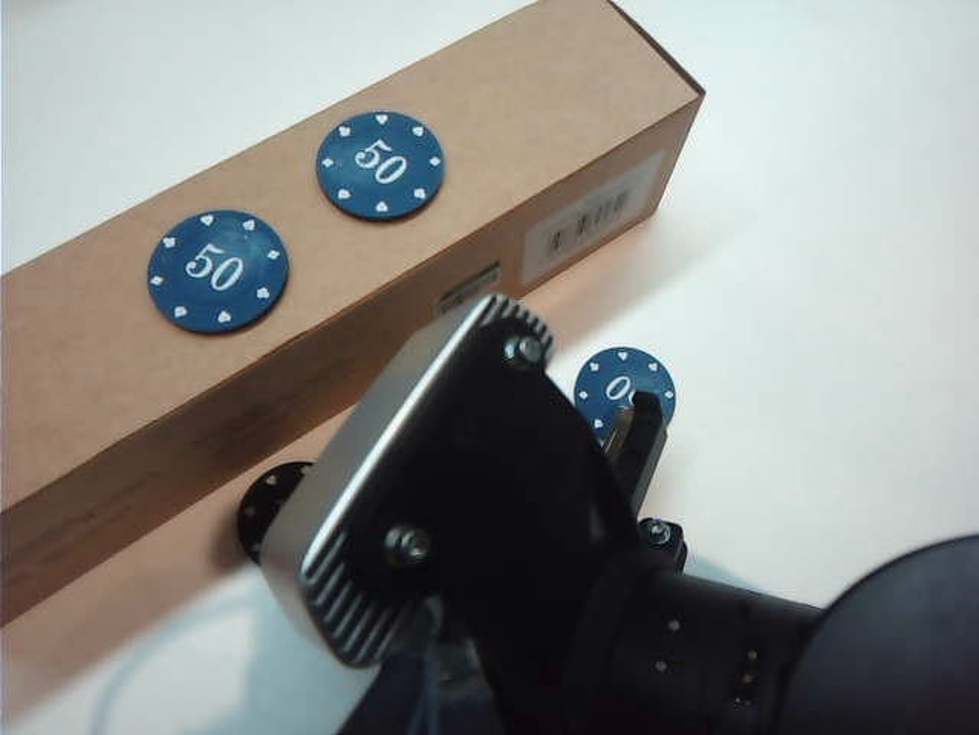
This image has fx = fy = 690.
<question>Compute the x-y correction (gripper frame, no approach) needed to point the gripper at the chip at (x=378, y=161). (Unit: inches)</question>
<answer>Left by 1.2 in, then up by 1.2 in.</answer>
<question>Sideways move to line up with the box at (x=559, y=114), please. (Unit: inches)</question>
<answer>Right by 1.0 in.</answer>
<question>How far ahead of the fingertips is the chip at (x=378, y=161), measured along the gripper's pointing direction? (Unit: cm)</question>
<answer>15.3 cm.</answer>
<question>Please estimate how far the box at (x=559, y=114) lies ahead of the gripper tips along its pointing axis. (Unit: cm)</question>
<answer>17.4 cm.</answer>
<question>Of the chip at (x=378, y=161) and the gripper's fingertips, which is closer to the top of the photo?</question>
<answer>The chip at (x=378, y=161).</answer>
